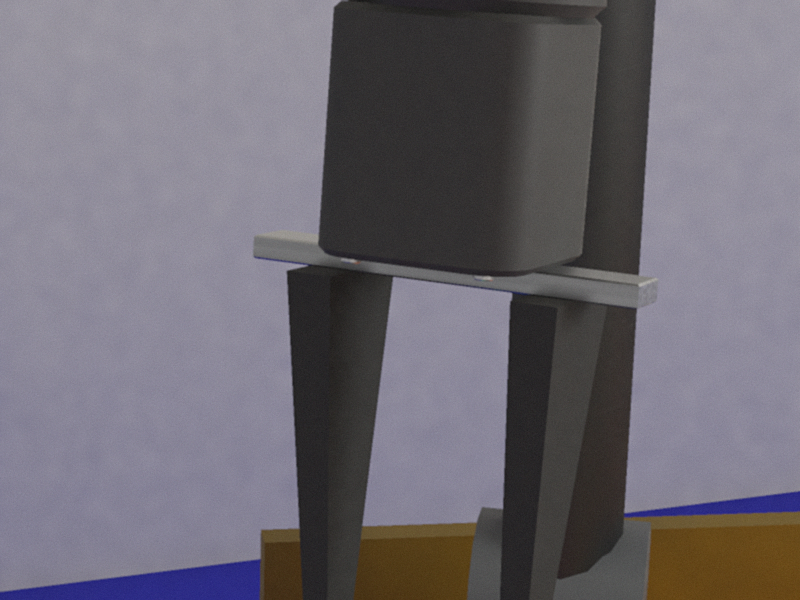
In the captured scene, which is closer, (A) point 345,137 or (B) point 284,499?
(A) point 345,137

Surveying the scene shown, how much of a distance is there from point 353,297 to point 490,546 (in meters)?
0.548

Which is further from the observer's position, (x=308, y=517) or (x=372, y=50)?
(x=308, y=517)

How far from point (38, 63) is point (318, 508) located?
2.815 meters

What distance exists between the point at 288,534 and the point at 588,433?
0.863 feet

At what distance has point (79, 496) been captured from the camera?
11.388 ft

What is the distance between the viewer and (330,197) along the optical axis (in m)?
0.498

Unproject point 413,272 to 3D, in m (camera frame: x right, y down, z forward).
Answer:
(0.003, -0.007, 0.513)

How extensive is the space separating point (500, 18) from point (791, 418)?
3605 millimetres

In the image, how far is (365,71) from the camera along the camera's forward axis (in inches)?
19.25

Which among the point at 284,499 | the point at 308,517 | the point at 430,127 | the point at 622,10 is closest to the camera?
the point at 430,127

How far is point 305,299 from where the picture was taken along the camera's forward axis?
0.513 meters

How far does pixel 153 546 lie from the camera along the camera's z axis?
3.547 meters

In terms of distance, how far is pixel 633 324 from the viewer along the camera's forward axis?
1.012 metres

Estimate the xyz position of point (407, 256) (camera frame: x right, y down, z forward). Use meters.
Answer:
(0.002, -0.010, 0.490)

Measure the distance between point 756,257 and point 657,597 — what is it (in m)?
2.674

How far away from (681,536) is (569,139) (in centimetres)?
77.5

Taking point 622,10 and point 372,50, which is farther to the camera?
point 622,10

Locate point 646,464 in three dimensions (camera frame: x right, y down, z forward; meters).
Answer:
(0.454, 0.303, 3.894)

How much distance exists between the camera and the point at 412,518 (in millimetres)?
3729

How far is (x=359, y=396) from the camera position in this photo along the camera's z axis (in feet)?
1.754

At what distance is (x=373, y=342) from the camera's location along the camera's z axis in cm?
53.8

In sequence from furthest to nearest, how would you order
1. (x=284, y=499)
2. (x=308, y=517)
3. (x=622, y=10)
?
1. (x=284, y=499)
2. (x=622, y=10)
3. (x=308, y=517)
